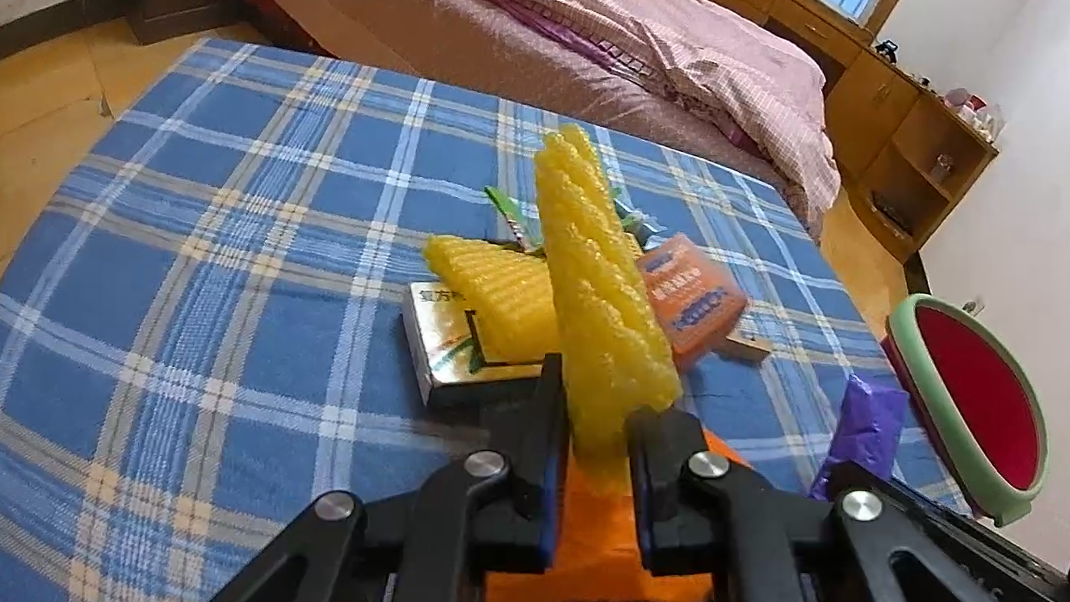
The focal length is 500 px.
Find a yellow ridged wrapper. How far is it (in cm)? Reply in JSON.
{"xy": [616, 355], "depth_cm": 9.7}
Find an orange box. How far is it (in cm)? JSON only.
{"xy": [697, 300], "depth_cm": 21.1}
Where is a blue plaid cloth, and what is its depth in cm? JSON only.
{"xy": [190, 358], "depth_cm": 13.4}
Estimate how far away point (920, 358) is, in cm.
32.0
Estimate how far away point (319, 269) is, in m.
0.194
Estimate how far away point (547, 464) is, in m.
0.077
